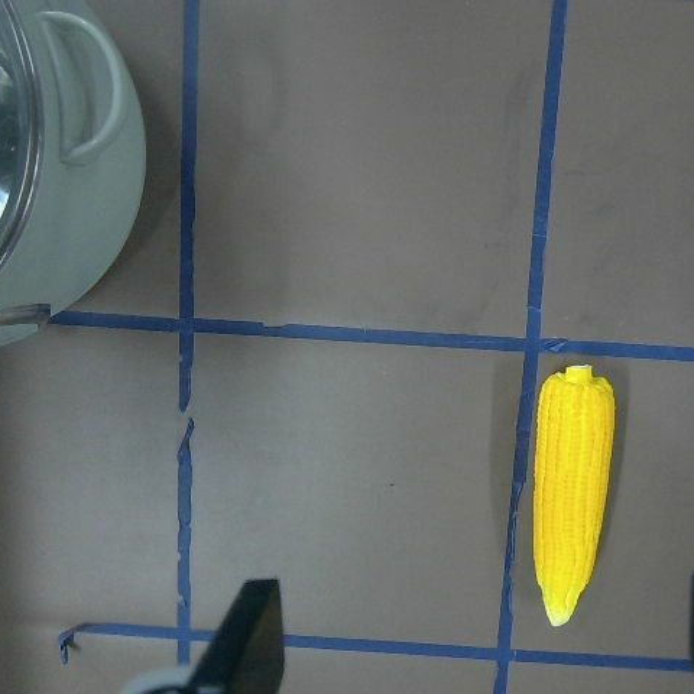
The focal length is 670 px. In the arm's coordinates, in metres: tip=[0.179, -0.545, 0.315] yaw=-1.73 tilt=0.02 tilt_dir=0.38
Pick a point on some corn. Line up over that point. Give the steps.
Corn: at (576, 401)
Going straight down, the gripper lands at: (457, 391)
Offset right in the picture: about 0.076 m
Offset up in the picture: about -0.001 m
Picture right, in the arm's axes = (cos(yaw), sin(yaw)) = (cos(-1.73), sin(-1.73)) = (-0.159, -0.987)
Picture up, in the arm's axes = (-sin(yaw), cos(yaw)) = (0.987, -0.159)
Move = offset right * picture right + offset up * picture up = 0.076 * (-0.159, -0.987) + (-0.001) * (0.987, -0.159) = (-0.013, -0.075) m
New position = tip + move = (0.179, -0.545) + (-0.013, -0.075) = (0.166, -0.620) m
Distance to move = sqrt((-0.013)^2 + (-0.075)^2) = 0.076 m
Lined up to begin with (within 0.02 m)? 0.076 >= 0.02, so no
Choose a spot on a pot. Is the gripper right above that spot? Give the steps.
Pot: at (55, 122)
Going straight down, the gripper lands at: (457, 391)
Offset right in the picture: about -0.194 m
Offset up in the picture: about 0.157 m
Picture right, in the arm's axes = (cos(yaw), sin(yaw)) = (cos(-1.73), sin(-1.73)) = (-0.159, -0.987)
Picture up, in the arm's axes = (-sin(yaw), cos(yaw)) = (0.987, -0.159)
Move = offset right * picture right + offset up * picture up = -0.194 * (-0.159, -0.987) + 0.157 * (0.987, -0.159) = (0.186, 0.167) m
New position = tip + move = (0.179, -0.545) + (0.186, 0.167) = (0.365, -0.378) m
Distance to move = sqrt(0.186^2 + 0.167^2) = 0.250 m
Lined up (within 0.02 m)? 0.250 >= 0.02, so no
